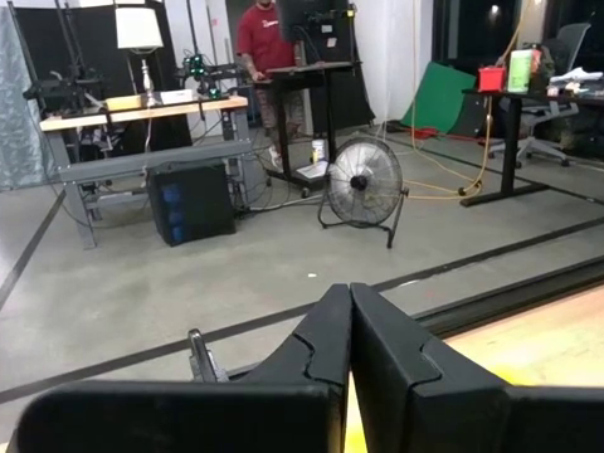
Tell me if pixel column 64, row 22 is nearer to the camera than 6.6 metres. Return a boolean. true
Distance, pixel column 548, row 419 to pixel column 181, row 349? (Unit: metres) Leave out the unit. 1.75
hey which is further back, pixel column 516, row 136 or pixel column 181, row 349 pixel column 516, row 136
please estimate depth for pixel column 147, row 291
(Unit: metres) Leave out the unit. 2.09
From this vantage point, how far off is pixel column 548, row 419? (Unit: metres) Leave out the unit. 0.03
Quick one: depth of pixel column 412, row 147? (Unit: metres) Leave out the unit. 4.21
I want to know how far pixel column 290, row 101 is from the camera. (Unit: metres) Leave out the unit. 3.54
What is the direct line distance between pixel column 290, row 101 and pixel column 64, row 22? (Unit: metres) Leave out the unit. 1.72
